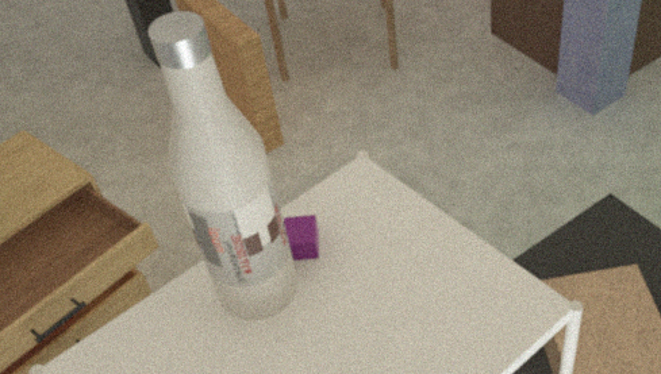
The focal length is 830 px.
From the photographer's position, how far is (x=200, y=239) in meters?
0.559

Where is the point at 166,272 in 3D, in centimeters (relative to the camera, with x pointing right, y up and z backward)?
(-45.2, -23.9, -235.9)

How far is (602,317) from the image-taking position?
120.7 centimetres

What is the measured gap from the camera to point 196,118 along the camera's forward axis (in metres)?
0.493

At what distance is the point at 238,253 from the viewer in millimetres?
556

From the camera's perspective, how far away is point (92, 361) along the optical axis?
23.71 inches

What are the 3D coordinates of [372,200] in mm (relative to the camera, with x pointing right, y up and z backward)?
(34, -11, -680)

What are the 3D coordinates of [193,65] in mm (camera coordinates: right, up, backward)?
(-74, 66, -470)

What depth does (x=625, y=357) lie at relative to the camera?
3.783 ft

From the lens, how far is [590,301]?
4.037 feet

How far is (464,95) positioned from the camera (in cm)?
275.0

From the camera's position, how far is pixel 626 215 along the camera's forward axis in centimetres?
145.1
